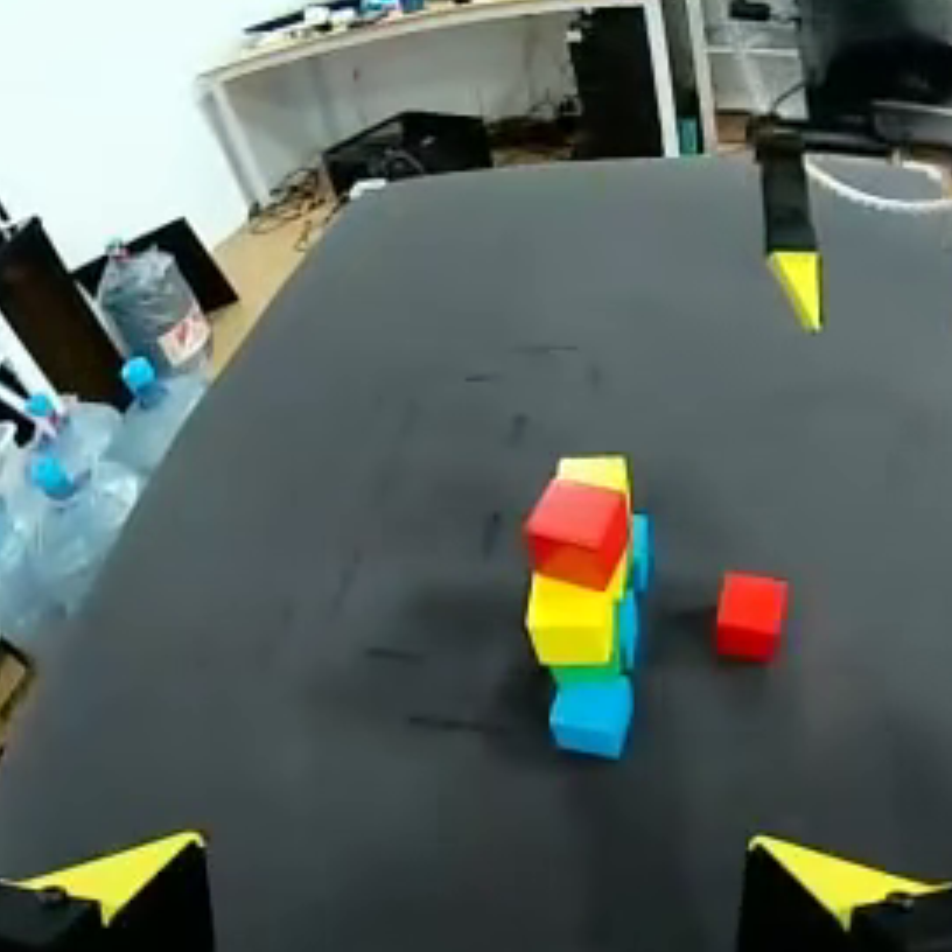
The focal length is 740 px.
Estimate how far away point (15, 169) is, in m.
1.770
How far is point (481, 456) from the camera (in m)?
0.481
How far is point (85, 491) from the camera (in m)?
1.206
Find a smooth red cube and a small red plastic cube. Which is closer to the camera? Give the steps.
Smooth red cube: pixel (582, 526), depth ≈ 27.2 cm
Small red plastic cube: pixel (754, 600), depth ≈ 33.6 cm
Depths: 27.2 < 33.6
Closer to the camera: smooth red cube
